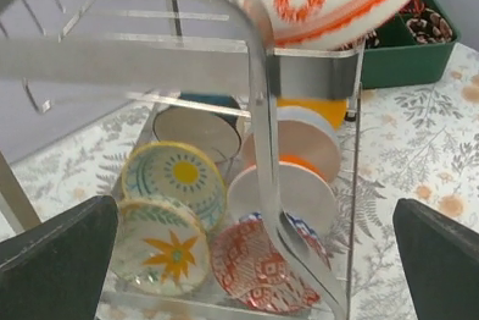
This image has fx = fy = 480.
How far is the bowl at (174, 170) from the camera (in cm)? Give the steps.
Real size ~ 11.5 cm
Edge pixels: (128, 160), (225, 198)
Size in pixels = sqrt((225 - 128)**2 + (198 - 160)**2) = 104 px
Depth = focal length * real size / size in pixels = 480 * 11.5 / 104 = 53.1 cm
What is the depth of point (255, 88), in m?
0.24
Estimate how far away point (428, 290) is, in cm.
12.1
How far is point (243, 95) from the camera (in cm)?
24.8
